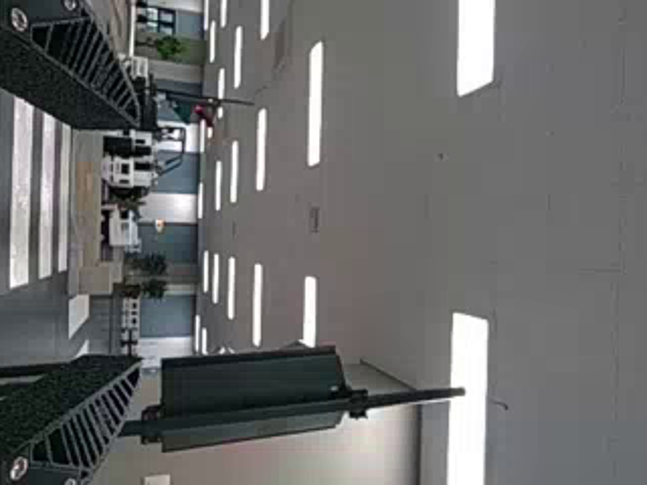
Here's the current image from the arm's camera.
State how much farther from the camera the point at (306, 136) is than the dark panel near (251, 399). Measure in m. Reply in plain English.
About 3.23 m.
What's the as-the-crow-flies distance from the point at (306, 136) to the dark panel near (251, 399), in m? Reply in plain English.
Around 3.69 m.
What's the depth of the point at (106, 178) in this frame, in m? Reply in plain English.
That's 8.58 m.
